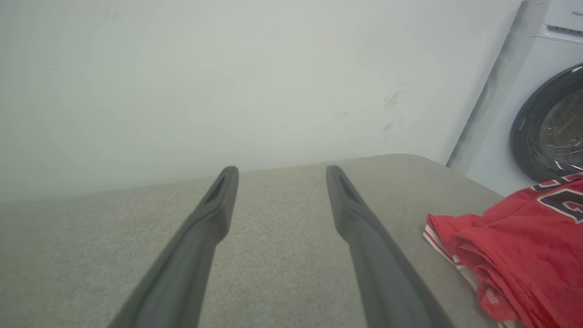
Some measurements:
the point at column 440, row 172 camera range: 50.7cm.
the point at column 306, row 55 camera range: 55.4cm.
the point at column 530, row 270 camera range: 21.1cm.
